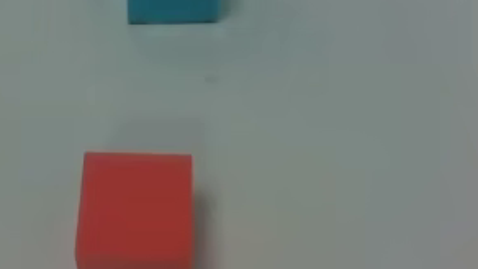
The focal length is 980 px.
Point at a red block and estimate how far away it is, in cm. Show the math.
Location: (135, 235)
Opposite edges: (78, 226), (192, 228)
Size in pixels = √((192 − 78)² + (228 − 226)²) = 114 px
Actual size ≈ 3.8 cm
Depth = focal length × actual size / size in pixels = 980 × 3.8 / 114 = 32.7 cm
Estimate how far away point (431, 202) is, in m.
0.363
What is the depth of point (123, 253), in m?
0.320
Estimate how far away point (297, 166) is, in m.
0.374
